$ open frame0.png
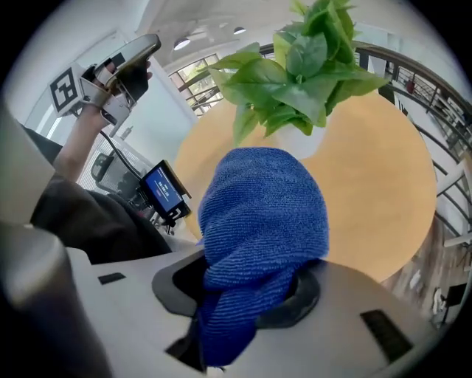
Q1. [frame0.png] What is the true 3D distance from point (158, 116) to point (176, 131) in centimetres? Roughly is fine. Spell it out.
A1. Thirty-five centimetres

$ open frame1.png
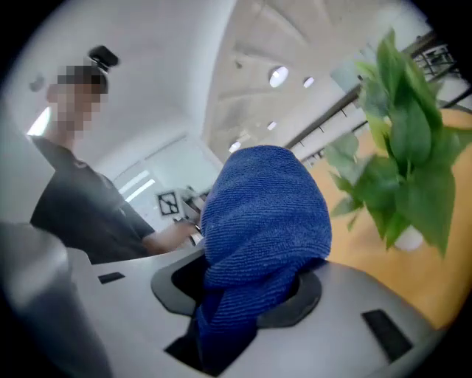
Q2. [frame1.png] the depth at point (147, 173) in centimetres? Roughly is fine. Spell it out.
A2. One hundred fifty-one centimetres

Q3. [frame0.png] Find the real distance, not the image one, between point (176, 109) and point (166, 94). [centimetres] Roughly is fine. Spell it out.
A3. Twenty-seven centimetres

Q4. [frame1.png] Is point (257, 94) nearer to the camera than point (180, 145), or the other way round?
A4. Point (180, 145)

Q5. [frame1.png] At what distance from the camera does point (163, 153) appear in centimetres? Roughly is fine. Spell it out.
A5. One hundred sixty-eight centimetres

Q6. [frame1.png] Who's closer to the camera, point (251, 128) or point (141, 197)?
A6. Point (141, 197)

